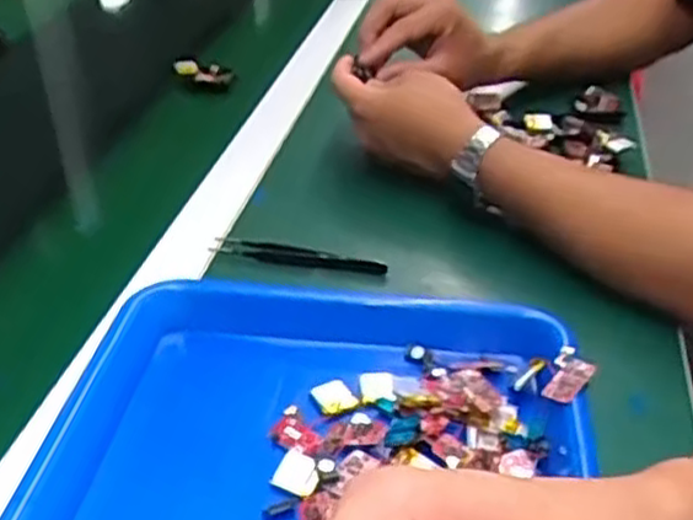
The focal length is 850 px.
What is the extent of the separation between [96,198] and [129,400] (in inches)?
37.97

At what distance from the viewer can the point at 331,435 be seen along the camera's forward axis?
0.418m

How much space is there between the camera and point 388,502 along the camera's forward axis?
216 millimetres

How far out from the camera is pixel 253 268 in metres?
0.554

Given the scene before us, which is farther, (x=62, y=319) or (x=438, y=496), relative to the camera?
(x=62, y=319)

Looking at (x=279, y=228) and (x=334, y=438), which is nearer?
(x=334, y=438)

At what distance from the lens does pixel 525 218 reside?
0.554 meters

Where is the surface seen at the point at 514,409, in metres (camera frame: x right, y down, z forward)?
(0.085, 0.076, 0.425)

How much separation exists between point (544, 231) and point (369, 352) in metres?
0.155

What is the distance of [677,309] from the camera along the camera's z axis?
19.44 inches

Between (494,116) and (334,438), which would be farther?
(494,116)

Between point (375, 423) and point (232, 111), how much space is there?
2.501 ft

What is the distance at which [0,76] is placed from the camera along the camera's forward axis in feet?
4.052

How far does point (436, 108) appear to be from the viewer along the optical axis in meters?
0.599

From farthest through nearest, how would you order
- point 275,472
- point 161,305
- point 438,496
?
point 161,305, point 275,472, point 438,496

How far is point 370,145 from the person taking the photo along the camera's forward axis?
635 millimetres

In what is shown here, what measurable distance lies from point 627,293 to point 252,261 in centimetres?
24.0

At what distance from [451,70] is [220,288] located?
0.324 meters

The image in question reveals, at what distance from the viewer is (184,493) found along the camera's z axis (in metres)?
0.401

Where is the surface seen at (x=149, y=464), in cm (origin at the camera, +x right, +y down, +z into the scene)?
(-9.4, 9.7, 41.0)

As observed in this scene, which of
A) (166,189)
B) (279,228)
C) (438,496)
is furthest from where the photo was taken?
(166,189)

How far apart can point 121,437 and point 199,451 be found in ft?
0.125

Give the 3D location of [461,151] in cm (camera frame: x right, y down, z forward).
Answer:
(8.1, -7.6, 59.1)
